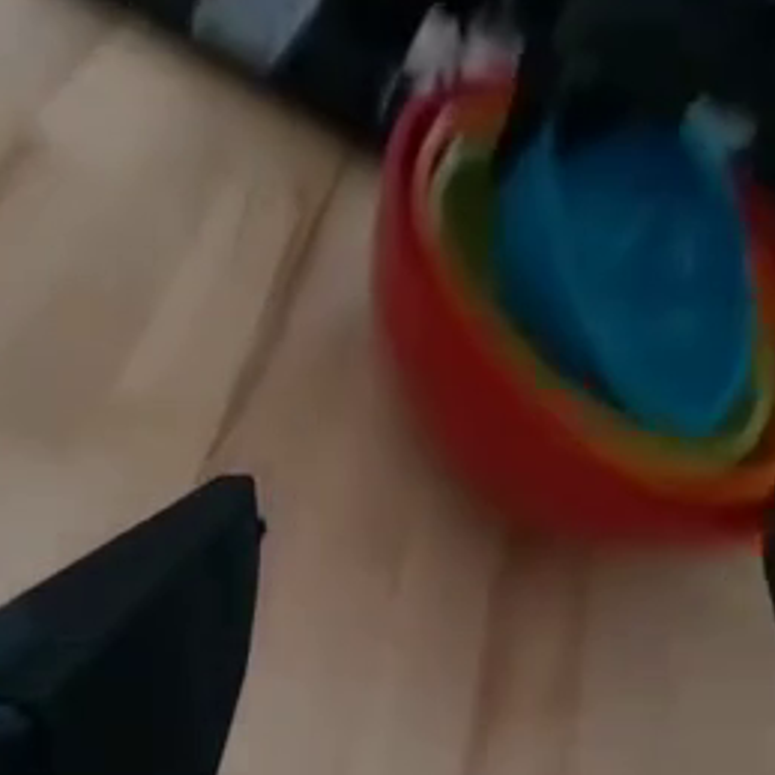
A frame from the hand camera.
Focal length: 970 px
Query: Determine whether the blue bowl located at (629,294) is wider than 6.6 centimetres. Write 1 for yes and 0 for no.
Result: 1
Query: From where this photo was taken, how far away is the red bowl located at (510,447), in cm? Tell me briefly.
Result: It's about 36 centimetres away.
